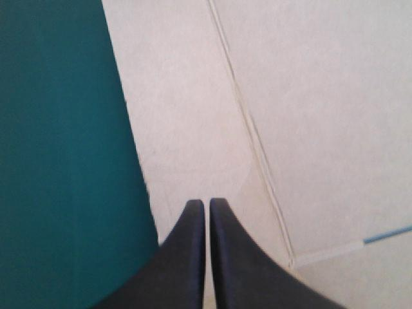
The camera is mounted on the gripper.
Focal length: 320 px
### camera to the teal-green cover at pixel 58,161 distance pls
31.8 cm

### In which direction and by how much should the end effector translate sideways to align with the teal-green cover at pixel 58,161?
left 14.4 cm

